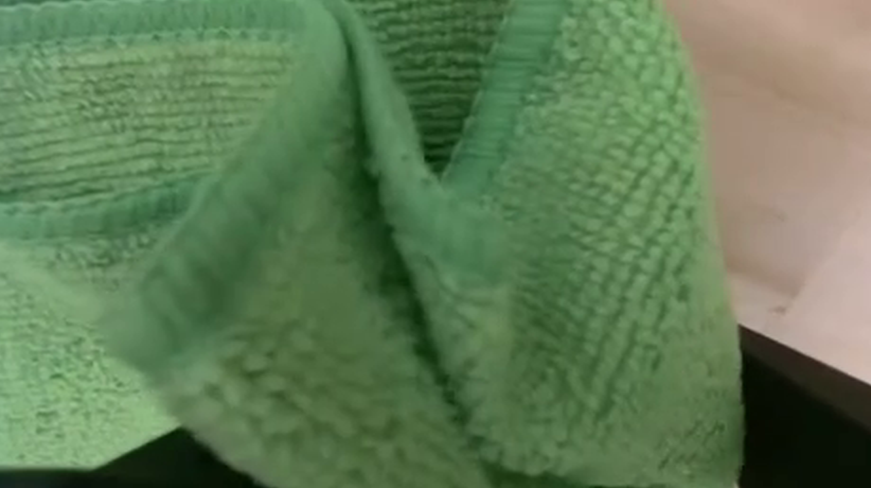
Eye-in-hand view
What horizontal-and-vertical displacement aligns the gripper with the cloth seen at 366,231? (Unit: centimetres) Tell me briefly.
Answer:
The move is 2.6 cm left and 2.9 cm up.
